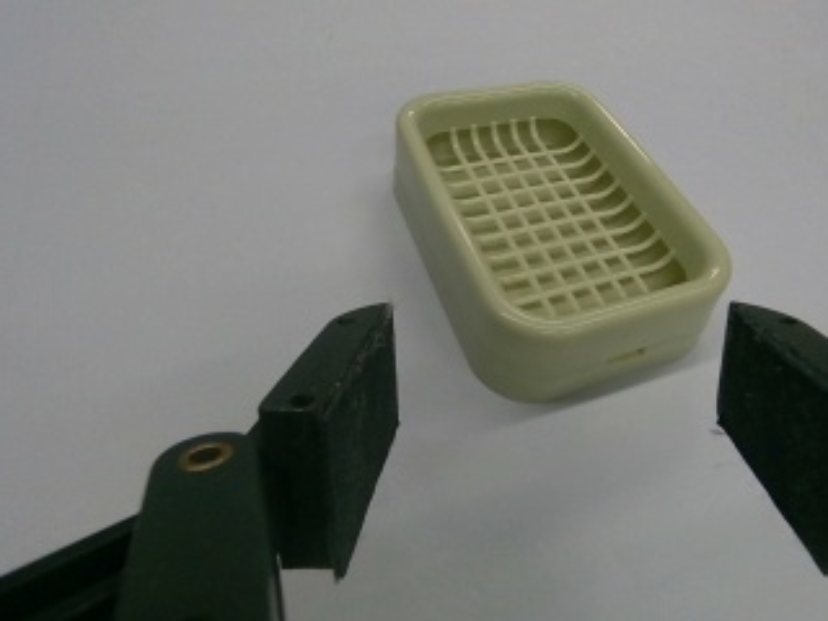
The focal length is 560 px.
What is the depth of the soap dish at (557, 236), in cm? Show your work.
True size ≈ 9.0 cm
Edge pixels: (430, 280), (664, 176)
Size in pixels = √((664 − 430)² + (280 − 176)²) = 256 px
Distance from the camera = focal length × true size ÷ size in pixels = 560 × 9.0 ÷ 256 = 19.7 cm
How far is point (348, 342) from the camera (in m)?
0.09
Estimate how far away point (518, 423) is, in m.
0.17
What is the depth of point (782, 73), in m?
0.33
